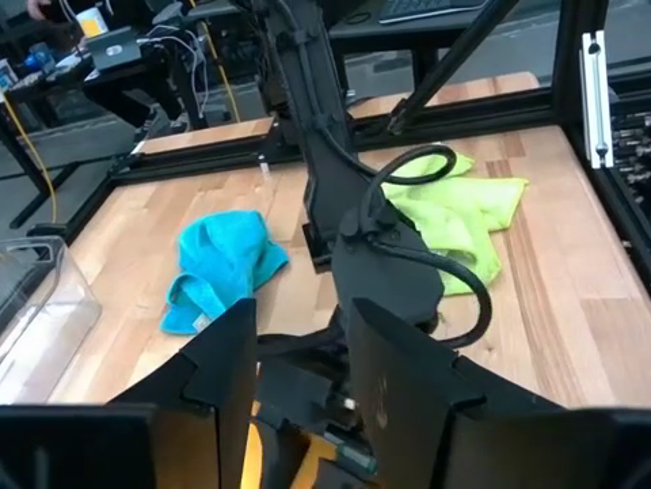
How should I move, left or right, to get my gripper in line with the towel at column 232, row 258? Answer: Left
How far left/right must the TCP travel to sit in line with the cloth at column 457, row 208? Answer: 20.9 cm right
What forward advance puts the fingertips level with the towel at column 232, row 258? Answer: 36.1 cm
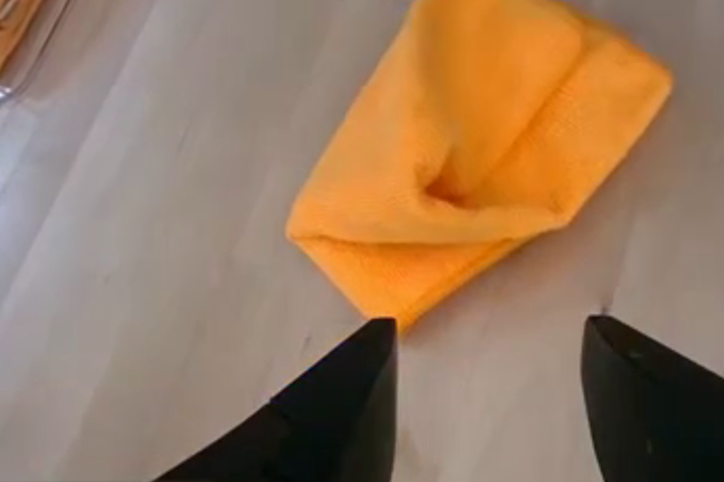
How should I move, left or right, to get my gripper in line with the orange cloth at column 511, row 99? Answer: Right
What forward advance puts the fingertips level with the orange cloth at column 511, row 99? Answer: 20.4 cm
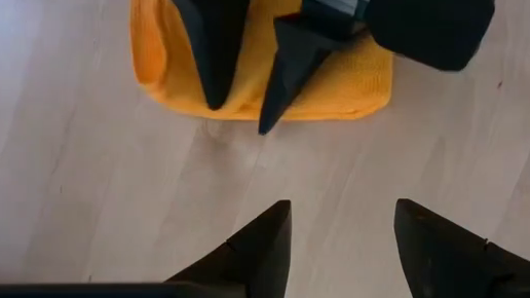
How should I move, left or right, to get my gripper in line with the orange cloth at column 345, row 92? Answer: Right
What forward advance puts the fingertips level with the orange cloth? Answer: 9.1 cm
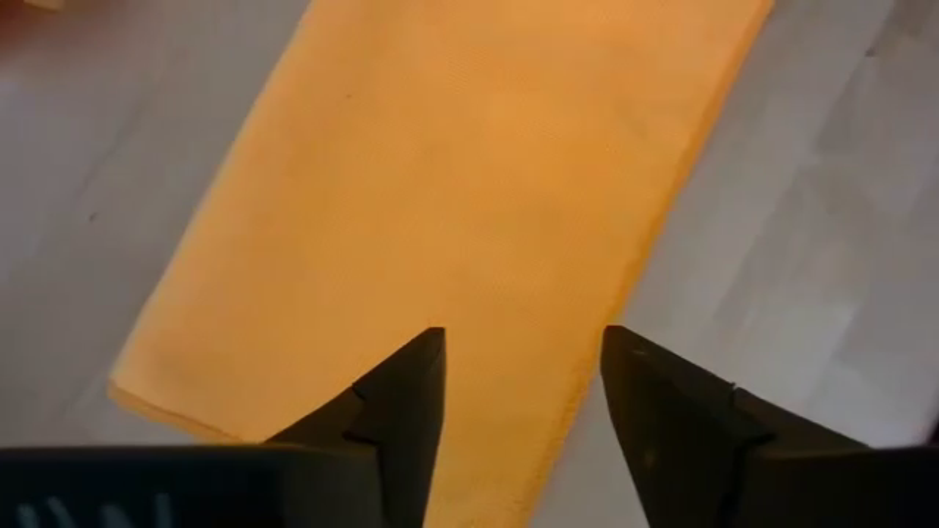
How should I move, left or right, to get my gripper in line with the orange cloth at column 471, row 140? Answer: Left
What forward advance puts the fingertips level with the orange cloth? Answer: 9.3 cm
